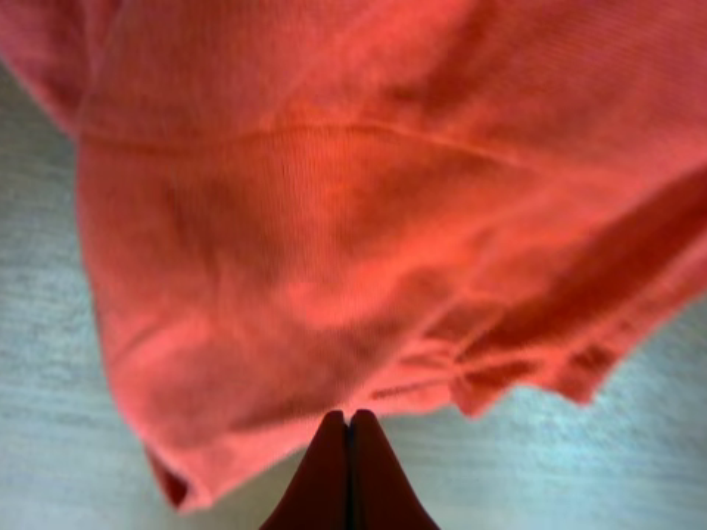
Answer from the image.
In camera coordinates, the surface at (477, 87) has a depth of 104 millimeters.
In camera coordinates, the surface at (650, 192) has a depth of 118 millimeters.
In camera coordinates, the surface at (39, 200) has a depth of 133 millimeters.
In camera coordinates, the surface at (296, 435) has a depth of 138 millimeters.
In camera coordinates, the surface at (332, 112) has a depth of 102 millimeters.
In camera coordinates, the surface at (613, 202) has a depth of 120 millimeters.
The z-distance from the camera to the surface at (355, 158) is 109 millimeters.
The distance separating the surface at (332, 112) and the surface at (477, 87) is roughly 32 millimeters.
